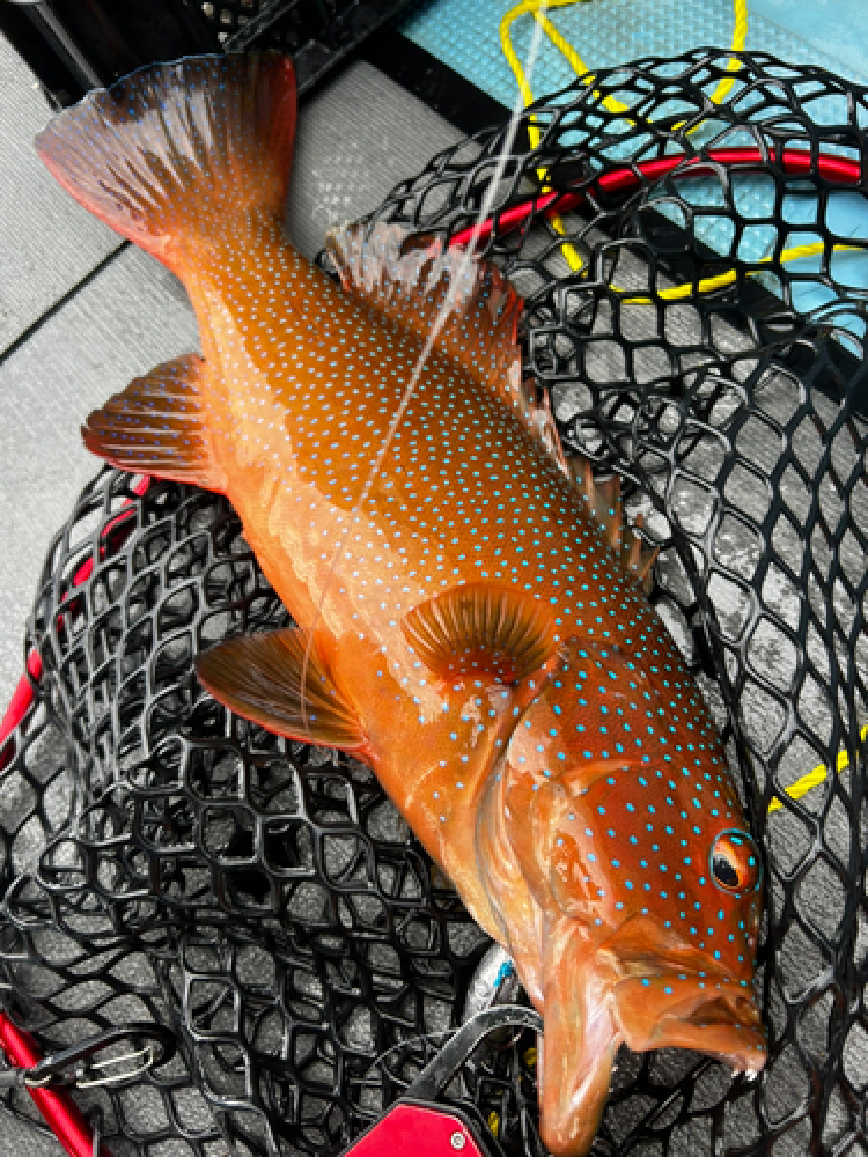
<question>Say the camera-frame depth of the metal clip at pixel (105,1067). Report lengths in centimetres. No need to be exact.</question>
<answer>roughly 57 cm</answer>
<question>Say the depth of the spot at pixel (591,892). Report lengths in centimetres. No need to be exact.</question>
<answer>roughly 44 cm</answer>
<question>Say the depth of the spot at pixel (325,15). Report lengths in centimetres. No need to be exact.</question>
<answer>roughly 79 cm</answer>
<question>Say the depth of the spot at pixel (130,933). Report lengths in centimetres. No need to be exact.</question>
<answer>roughly 54 cm</answer>
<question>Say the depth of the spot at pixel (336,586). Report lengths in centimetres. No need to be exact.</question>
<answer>roughly 53 cm</answer>
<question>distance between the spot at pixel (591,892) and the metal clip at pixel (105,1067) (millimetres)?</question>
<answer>roughly 279 mm</answer>
